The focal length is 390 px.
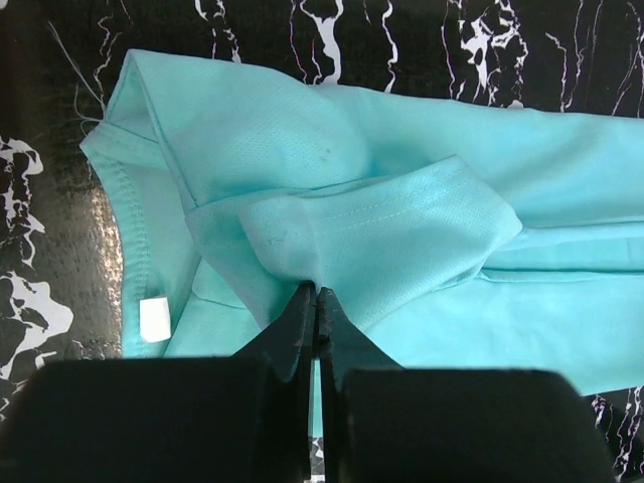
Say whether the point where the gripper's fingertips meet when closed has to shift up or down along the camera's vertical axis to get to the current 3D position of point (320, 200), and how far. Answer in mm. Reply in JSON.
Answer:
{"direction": "up", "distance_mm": 39}

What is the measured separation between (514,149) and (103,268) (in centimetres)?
25.0

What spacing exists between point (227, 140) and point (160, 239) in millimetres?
65

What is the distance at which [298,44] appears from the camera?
0.675ft

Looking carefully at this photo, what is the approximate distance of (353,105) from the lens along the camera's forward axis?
0.199m

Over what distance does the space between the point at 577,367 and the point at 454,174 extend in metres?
0.250

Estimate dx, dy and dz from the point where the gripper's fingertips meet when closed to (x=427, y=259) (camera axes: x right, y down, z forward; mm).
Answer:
(50, -13, 33)

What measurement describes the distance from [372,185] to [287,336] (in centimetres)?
10.9

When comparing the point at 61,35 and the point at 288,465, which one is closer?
the point at 288,465

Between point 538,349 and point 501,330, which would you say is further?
point 538,349

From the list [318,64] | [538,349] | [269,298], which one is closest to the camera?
[269,298]

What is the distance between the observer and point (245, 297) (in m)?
0.154

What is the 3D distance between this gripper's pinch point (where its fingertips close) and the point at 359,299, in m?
0.032

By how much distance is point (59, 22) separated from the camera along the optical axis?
171 millimetres

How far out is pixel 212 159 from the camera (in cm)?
16.6

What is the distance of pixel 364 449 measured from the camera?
3.1 cm

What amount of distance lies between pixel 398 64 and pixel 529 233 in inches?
5.43

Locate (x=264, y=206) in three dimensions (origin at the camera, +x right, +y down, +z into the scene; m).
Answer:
(-0.024, -0.016, 0.160)

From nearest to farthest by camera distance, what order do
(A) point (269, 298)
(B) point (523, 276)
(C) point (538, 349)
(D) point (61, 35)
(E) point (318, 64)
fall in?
1. (A) point (269, 298)
2. (D) point (61, 35)
3. (E) point (318, 64)
4. (B) point (523, 276)
5. (C) point (538, 349)

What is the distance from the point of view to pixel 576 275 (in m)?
0.298

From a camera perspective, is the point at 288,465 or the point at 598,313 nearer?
the point at 288,465

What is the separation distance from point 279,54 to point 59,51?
10.0 cm

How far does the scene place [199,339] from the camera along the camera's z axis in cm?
21.4

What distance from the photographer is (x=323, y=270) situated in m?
0.173

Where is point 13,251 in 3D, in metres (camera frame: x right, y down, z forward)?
(-0.150, 0.003, 0.188)

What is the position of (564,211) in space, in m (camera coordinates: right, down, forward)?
(0.166, -0.023, 0.268)

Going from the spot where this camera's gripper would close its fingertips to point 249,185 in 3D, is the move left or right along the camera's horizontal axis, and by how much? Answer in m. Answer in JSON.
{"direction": "left", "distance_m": 0.031}
